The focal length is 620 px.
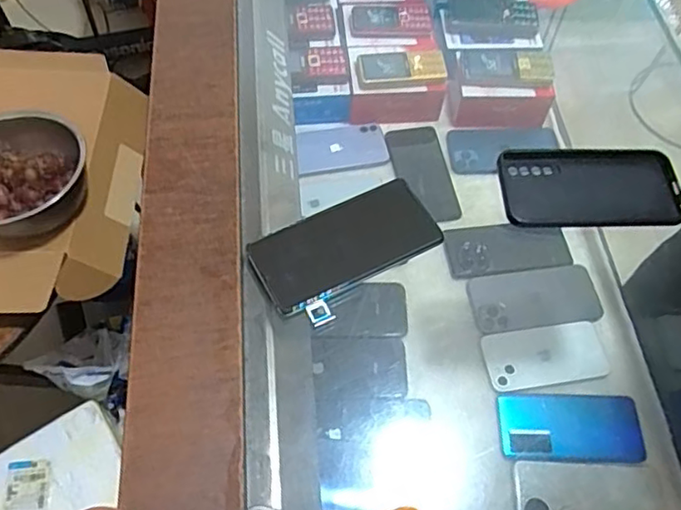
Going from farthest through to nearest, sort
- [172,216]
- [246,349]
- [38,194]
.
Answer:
[38,194] → [172,216] → [246,349]

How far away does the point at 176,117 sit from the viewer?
0.562m

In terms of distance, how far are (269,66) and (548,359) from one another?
46.2 cm

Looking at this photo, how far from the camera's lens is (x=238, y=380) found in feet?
1.434

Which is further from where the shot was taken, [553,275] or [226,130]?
[553,275]

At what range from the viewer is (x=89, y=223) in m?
0.874

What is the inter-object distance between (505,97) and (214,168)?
51.7cm

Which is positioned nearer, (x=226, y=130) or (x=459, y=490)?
(x=226, y=130)

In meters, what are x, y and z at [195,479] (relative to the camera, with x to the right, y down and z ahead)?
(-0.095, 0.147, 0.402)

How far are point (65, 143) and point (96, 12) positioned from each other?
125.5 centimetres

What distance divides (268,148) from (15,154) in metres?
0.451

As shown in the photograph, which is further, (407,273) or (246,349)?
(407,273)

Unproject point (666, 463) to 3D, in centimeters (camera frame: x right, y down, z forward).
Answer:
(35.8, 23.0, 67.7)

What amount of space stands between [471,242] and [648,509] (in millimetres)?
360

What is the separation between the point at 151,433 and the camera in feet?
1.360

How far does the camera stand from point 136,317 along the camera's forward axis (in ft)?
1.501

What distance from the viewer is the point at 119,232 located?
0.897 m

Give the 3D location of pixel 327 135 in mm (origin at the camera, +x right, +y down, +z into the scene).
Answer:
(-19, -174, 897)

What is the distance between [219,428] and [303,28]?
660 mm

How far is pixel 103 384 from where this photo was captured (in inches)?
42.55

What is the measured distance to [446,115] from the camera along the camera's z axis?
2.977 ft

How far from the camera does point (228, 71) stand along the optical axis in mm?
581

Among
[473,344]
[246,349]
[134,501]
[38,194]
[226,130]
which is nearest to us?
[134,501]
